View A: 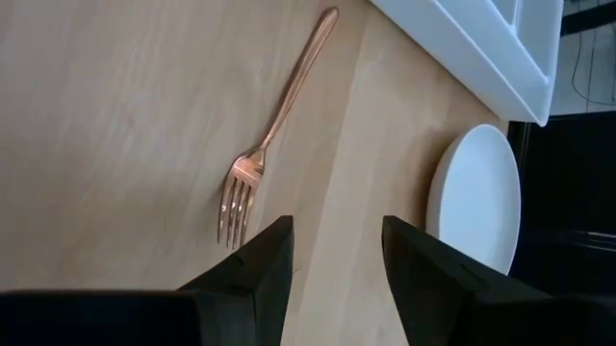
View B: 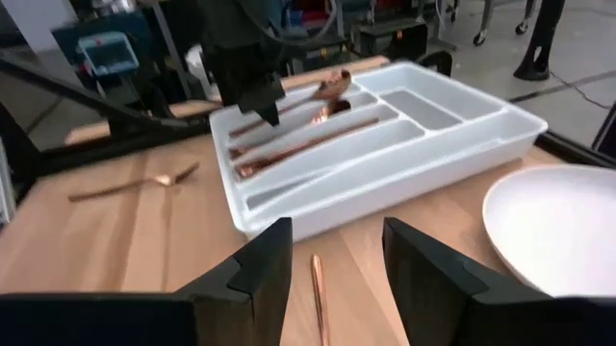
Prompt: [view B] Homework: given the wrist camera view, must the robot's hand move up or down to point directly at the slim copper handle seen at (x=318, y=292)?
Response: down

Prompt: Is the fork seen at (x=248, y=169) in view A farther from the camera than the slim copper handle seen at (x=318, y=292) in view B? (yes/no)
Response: no

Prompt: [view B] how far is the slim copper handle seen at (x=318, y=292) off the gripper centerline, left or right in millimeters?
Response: left: 3 mm

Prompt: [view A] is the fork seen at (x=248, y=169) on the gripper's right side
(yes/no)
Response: no

